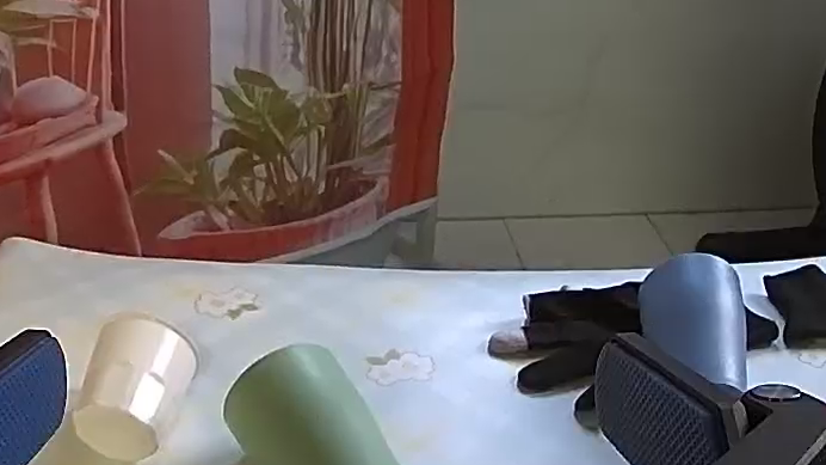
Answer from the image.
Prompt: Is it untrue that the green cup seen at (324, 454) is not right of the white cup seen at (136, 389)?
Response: Yes

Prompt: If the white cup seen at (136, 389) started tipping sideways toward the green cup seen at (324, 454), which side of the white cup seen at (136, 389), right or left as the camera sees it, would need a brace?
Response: Right

